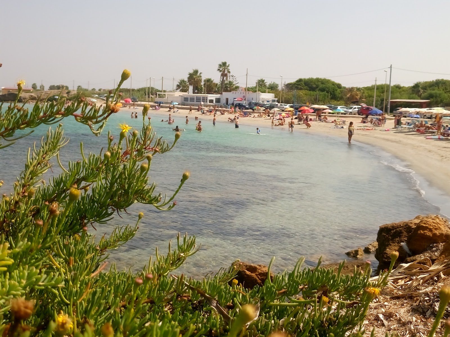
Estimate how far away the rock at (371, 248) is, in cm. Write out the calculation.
Opposite edges: (363, 250), (377, 243)
Physical size ≈ 29.8 cm
Apparent size = sqrt((377 - 363)^2 + (250 - 243)^2) = 16 px
Focal length ≈ 440 px
Depth = focal length * physical size / apparent size = 440 * 29.8 / 16 = 819.5 cm
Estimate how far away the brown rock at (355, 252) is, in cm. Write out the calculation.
Opposite edges: (346, 254), (363, 249)
Physical size ≈ 32.5 cm
Apparent size = sqrt((363 - 346)^2 + (254 - 249)^2) = 18 px
Depth = focal length * physical size / apparent size = 440 * 32.5 / 18 = 794.4 cm
